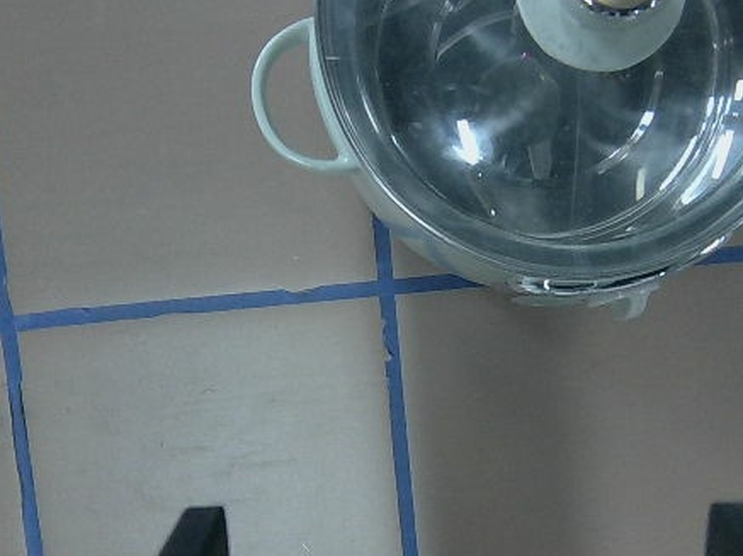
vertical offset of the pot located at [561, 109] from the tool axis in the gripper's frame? Up by 10.3 cm
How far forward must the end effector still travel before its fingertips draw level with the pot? Approximately 31.8 cm
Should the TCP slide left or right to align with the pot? Right
